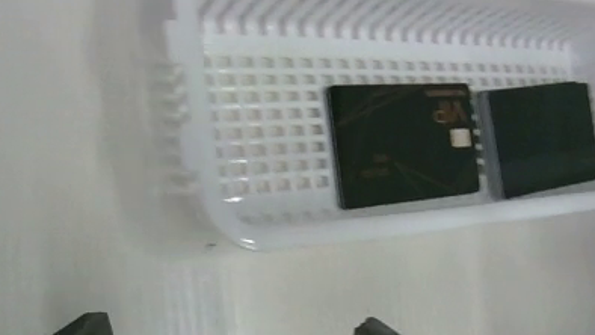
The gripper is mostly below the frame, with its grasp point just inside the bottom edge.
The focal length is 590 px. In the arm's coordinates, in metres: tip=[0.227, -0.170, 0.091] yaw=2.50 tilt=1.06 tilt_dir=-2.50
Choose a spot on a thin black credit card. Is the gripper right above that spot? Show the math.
Thin black credit card: pixel (405, 142)
Going straight down, the gripper lands at: (139, 331)
Offset right in the image: about 0.120 m
Offset up in the image: about 0.085 m
Image right, in the arm's axes = (cos(yaw), sin(yaw)) = (cos(2.50), sin(2.50)) = (-0.801, 0.598)
Image up, in the arm's axes = (-sin(yaw), cos(yaw)) = (-0.598, -0.801)
Move = offset right * image right + offset up * image up = 0.120 * (-0.801, 0.598) + 0.085 * (-0.598, -0.801) = (-0.147, 0.004) m
Goal = tip + move = (0.227, -0.170) + (-0.147, 0.004) = (0.080, -0.166) m
Distance to move = sqrt((-0.147)^2 + 0.004^2) = 0.147 m
Lined up (within 0.02 m)? 0.147 >= 0.02, so no
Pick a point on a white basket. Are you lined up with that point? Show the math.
White basket: pixel (278, 23)
Going straight down, the gripper lands at: (139, 331)
Offset right in the image: about 0.056 m
Offset up in the image: about 0.128 m
Image right, in the arm's axes = (cos(yaw), sin(yaw)) = (cos(2.50), sin(2.50)) = (-0.801, 0.598)
Image up, in the arm's axes = (-sin(yaw), cos(yaw)) = (-0.598, -0.801)
Move = offset right * image right + offset up * image up = 0.056 * (-0.801, 0.598) + 0.128 * (-0.598, -0.801) = (-0.121, -0.069) m
Goal = tip + move = (0.227, -0.170) + (-0.121, -0.069) = (0.106, -0.239) m
Distance to move = sqrt((-0.121)^2 + (-0.069)^2) = 0.139 m
Lined up (within 0.02 m)? 0.139 >= 0.02, so no
